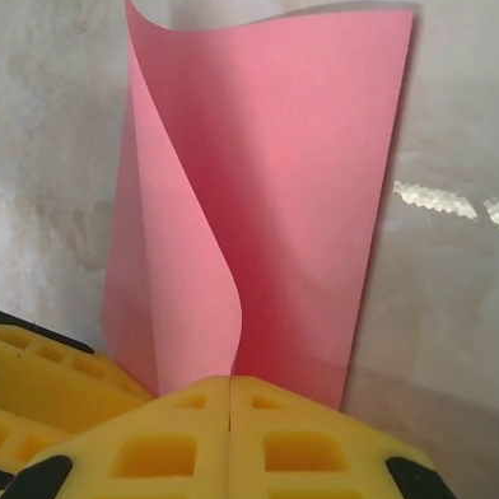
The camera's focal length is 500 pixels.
Estimate the sideways and vertical offset of the thin salmon-pink square paper sheet at 293,195 from the gripper's line of sight. Reply in plain English.
The in-plane displacement between the gripper axis and the thin salmon-pink square paper sheet at 293,195 amounts to 1.2 cm right and 3.1 cm up.
How much further along its pointing direction must the tool tip go to reach the level of the thin salmon-pink square paper sheet at 293,195? Reply in plain English.
Projected onto the approach axis, the distance from the fingertips to the thin salmon-pink square paper sheet at 293,195 comes to 2.4 cm.
